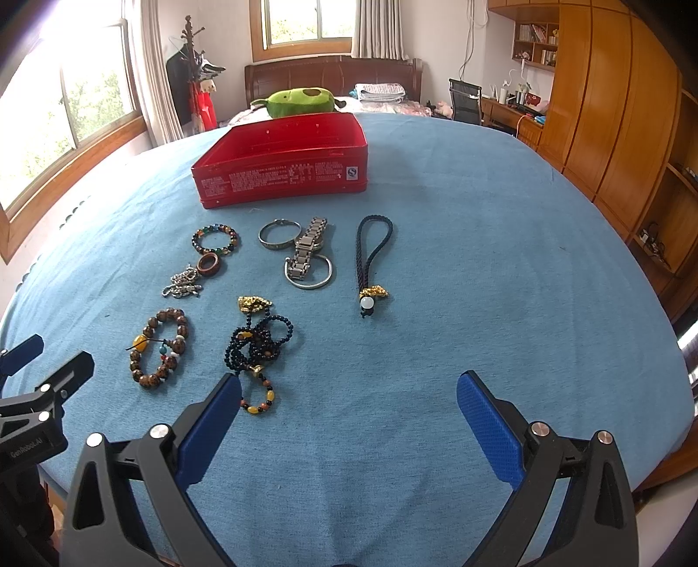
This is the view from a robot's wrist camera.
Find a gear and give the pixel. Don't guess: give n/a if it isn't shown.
n/a

